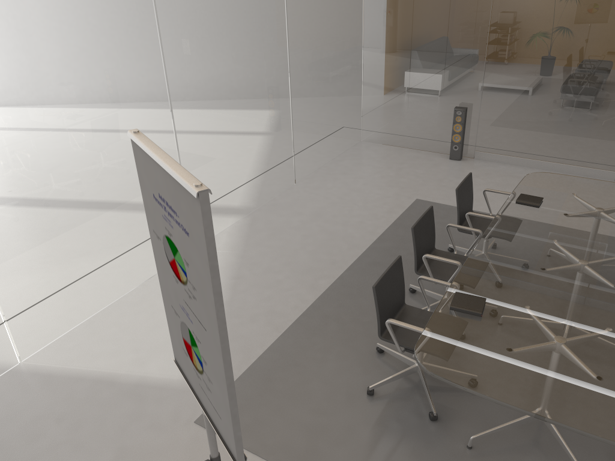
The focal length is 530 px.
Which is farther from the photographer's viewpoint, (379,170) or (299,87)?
(379,170)

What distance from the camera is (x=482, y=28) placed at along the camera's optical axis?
6.53 meters

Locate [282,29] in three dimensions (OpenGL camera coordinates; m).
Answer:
(-0.27, 2.18, -5.79)

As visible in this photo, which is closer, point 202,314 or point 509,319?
point 202,314

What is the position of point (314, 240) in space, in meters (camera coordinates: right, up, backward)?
(0.07, -0.10, -5.42)

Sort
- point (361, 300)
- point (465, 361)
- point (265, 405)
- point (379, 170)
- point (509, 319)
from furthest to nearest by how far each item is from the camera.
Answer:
point (379, 170)
point (361, 300)
point (265, 405)
point (509, 319)
point (465, 361)

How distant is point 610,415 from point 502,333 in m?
0.66

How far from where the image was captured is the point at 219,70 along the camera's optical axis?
5077 mm

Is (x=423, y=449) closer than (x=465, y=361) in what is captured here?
No

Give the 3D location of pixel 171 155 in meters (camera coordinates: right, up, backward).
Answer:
(-1.22, 0.68, -4.78)

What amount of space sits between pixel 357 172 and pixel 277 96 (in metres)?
1.59

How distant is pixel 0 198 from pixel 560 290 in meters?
3.65

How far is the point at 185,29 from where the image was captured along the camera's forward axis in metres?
4.60

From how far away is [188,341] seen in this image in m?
2.03

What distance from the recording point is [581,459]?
3037mm

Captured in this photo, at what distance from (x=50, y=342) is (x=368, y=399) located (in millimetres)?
2485

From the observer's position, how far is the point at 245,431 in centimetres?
330

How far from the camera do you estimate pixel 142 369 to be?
383 centimetres

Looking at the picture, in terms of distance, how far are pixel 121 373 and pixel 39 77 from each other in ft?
6.95

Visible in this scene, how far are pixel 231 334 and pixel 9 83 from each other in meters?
2.31

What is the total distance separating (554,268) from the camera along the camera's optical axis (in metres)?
3.48

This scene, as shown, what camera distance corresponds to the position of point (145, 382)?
3.72 meters

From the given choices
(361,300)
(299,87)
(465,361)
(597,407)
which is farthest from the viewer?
(299,87)
